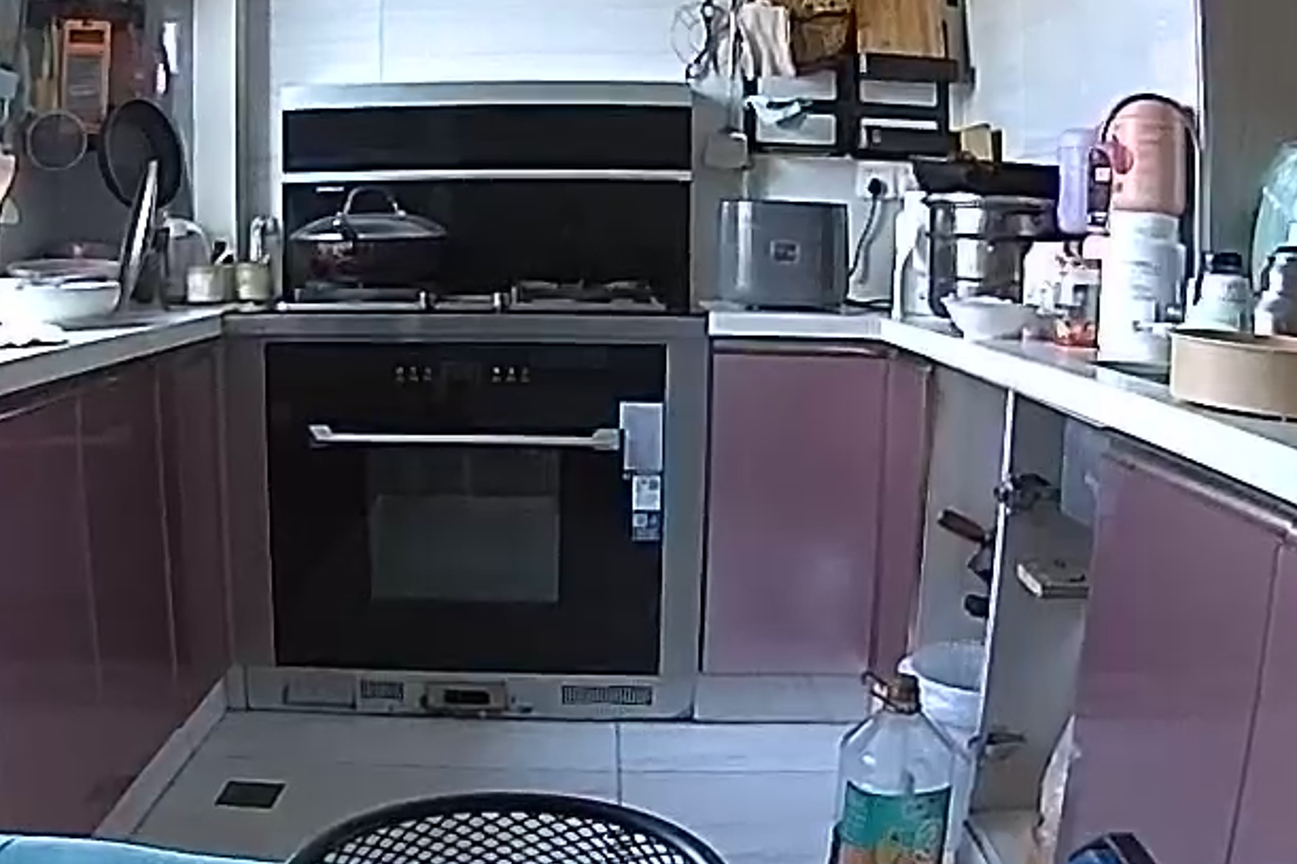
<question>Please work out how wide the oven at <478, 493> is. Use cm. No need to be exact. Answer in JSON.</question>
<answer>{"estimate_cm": 84}</answer>
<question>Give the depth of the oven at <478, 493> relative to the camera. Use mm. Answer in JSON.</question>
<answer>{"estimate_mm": 2445}</answer>
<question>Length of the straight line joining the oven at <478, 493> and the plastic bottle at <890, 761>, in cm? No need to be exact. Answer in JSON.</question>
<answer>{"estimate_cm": 99}</answer>
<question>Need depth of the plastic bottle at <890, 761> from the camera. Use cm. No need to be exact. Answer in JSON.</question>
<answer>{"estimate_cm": 176}</answer>
